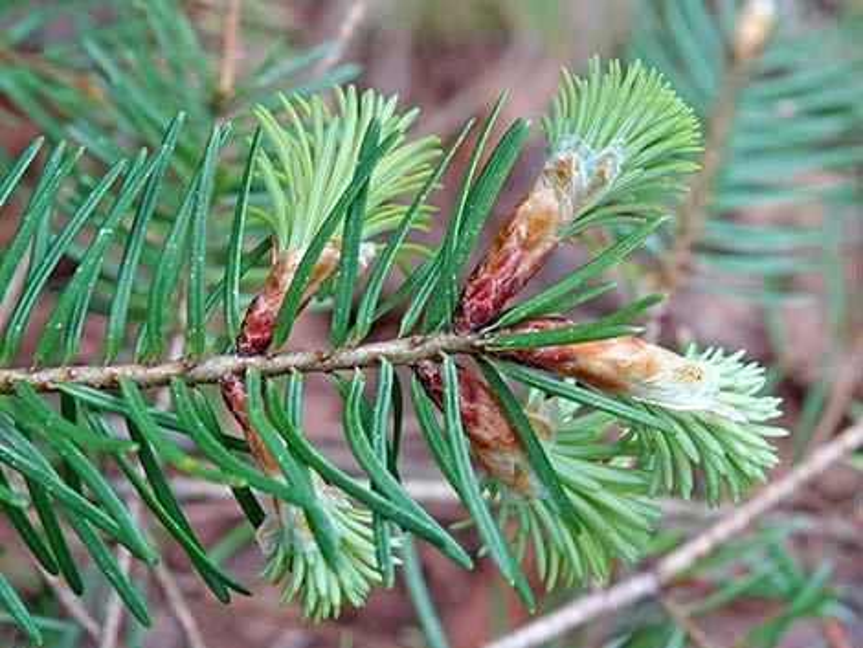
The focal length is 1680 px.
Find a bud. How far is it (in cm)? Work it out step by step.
Location: (654, 373)
Endpoints: (505, 331), (777, 401)
Span in pixels = √((777 - 505)² + (401 - 331)²) = 281 px
True span ≈ 3.4 cm
Depth = focal length × true span / span in pixels = 1680 × 3.4 / 281 = 20.3 cm
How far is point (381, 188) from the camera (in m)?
0.217
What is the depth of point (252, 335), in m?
0.209
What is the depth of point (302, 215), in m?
0.216
